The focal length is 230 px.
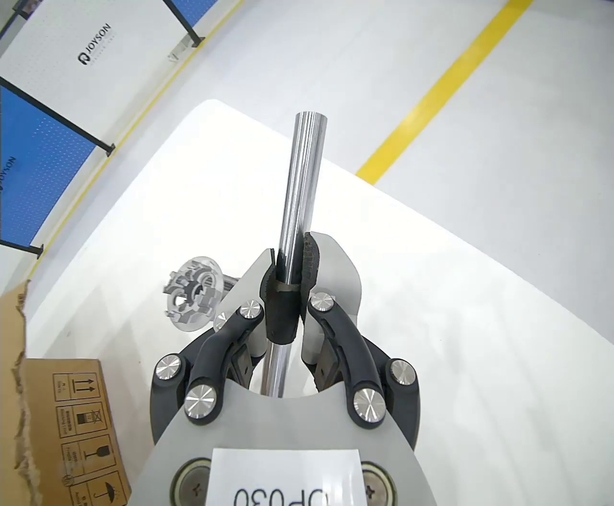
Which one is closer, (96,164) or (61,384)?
(61,384)

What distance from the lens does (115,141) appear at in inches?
86.36

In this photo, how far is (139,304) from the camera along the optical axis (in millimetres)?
290

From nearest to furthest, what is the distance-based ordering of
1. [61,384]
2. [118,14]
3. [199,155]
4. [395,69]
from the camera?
[61,384], [199,155], [395,69], [118,14]

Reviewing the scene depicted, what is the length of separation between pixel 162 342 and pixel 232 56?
217.0 cm

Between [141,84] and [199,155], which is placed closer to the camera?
[199,155]

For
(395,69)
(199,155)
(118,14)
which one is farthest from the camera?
(118,14)

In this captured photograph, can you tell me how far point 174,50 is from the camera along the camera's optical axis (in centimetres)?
206.2

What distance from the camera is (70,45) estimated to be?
1624 mm

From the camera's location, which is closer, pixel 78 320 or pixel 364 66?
pixel 78 320

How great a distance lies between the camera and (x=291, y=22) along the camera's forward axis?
5.030 ft

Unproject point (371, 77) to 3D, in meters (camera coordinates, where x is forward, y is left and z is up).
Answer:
(1.063, -0.370, 0.800)

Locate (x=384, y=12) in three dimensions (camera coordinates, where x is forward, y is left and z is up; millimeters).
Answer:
(1183, -510, 1302)

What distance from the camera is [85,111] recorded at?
1946 mm

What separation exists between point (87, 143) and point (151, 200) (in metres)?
2.606

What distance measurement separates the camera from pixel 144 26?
1.826 m

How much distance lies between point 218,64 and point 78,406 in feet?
7.403

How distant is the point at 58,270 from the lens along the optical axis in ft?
6.354

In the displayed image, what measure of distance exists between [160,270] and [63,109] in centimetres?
267.5

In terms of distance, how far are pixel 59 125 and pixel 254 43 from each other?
1.845 m

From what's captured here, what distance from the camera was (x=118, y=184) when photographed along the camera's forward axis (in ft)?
6.155

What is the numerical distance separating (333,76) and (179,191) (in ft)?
4.022

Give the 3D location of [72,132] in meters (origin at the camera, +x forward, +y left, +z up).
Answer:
(1.974, 2.019, 1.015)
